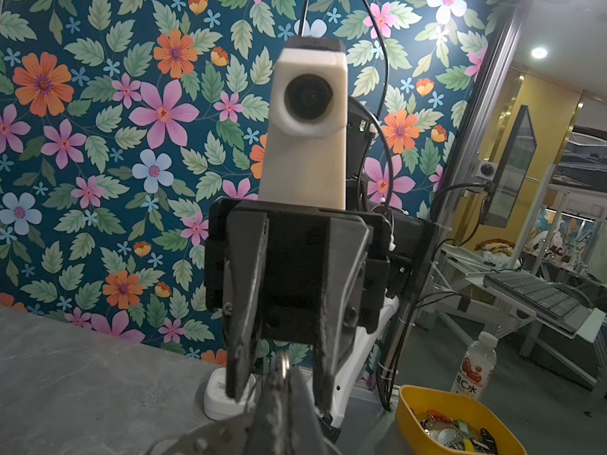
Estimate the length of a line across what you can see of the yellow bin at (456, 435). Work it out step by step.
Actual span ≈ 25.8 cm
Edges: (397, 425), (522, 446)
Span in the image = √((522 − 397)² + (446 − 425)²) = 127 px
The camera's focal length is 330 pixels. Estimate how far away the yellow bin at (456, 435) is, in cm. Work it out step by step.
Depth = focal length × actual span ÷ span in the image = 330 × 25.8 ÷ 127 = 67.0 cm
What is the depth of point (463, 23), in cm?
71.3
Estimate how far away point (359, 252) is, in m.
0.16
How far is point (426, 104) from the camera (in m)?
0.74
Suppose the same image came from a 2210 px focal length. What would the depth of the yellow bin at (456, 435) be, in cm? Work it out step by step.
Depth = focal length × actual span ÷ span in the image = 2210 × 25.8 ÷ 127 = 449.0 cm
